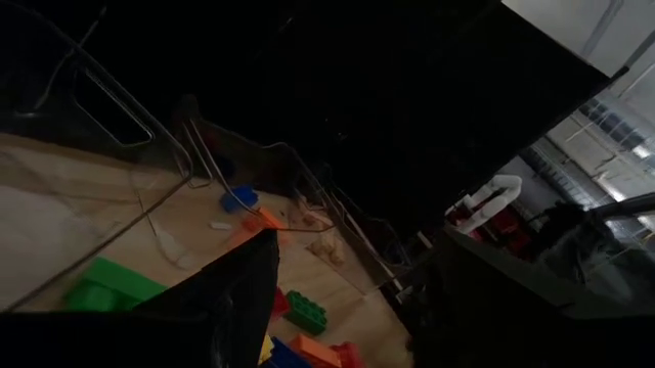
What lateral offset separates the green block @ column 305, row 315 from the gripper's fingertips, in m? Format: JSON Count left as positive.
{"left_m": 0.042}
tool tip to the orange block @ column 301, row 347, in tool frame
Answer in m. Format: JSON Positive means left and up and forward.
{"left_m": 0.042, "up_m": -0.236, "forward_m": 0.187}
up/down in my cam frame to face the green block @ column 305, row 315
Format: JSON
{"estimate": "down"}
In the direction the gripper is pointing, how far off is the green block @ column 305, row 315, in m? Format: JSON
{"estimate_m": 0.245}
